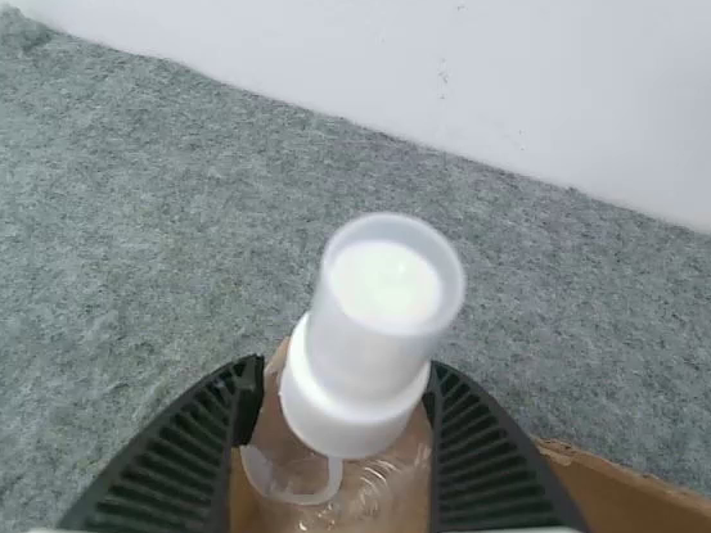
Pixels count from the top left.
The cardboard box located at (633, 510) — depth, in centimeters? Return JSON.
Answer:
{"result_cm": 17.5}
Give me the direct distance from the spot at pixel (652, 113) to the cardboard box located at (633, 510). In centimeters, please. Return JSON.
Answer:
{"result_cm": 17.7}
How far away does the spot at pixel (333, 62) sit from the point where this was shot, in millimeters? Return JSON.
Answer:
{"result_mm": 312}
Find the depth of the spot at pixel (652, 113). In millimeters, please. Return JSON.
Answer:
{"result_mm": 264}
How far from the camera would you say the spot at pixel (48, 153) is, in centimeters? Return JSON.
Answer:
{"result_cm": 30.5}
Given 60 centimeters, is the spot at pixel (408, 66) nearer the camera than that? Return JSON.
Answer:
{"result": true}
